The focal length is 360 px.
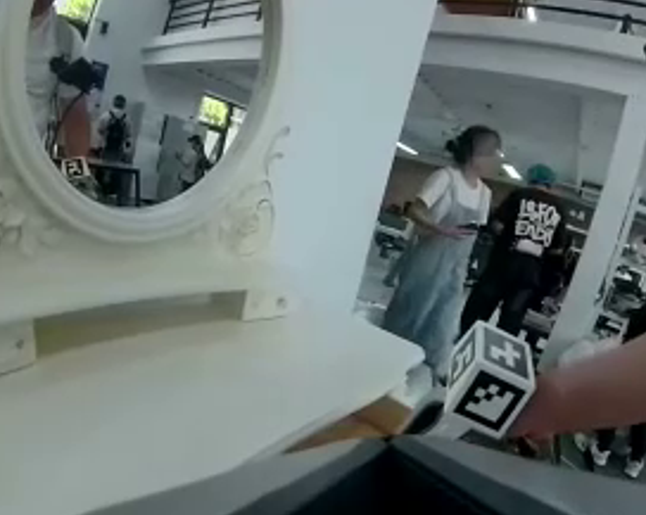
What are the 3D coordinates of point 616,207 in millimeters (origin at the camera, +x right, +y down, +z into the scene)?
(2510, -460, 2469)

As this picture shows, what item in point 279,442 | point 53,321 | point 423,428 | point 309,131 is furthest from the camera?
point 309,131

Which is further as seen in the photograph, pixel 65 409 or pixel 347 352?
pixel 347 352

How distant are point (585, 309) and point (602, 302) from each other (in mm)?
222

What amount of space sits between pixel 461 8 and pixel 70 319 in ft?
14.89

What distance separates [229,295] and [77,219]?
13.10 inches

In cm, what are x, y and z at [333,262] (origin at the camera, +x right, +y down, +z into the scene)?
(3.6, 1.6, 121.9)

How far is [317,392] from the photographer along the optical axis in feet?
1.94

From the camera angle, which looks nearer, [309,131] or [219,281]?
[219,281]

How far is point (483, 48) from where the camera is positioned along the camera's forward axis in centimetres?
316.0

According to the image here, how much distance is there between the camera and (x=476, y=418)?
297 millimetres

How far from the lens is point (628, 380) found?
24.1 centimetres

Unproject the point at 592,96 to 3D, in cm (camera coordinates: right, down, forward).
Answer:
(257.4, -162.9, 274.0)

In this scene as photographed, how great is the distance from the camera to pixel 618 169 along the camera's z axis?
2463 millimetres

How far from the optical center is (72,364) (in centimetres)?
47.0

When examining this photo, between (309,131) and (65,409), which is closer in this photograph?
(65,409)

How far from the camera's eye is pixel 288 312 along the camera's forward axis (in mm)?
866

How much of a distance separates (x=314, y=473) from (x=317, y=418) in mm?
481

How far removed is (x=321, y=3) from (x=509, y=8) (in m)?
3.73

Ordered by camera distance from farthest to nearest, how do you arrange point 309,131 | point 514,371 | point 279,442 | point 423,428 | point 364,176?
point 364,176, point 309,131, point 279,442, point 423,428, point 514,371

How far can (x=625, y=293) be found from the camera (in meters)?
2.63

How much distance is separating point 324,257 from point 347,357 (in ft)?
1.52

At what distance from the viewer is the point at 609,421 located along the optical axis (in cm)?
25.1
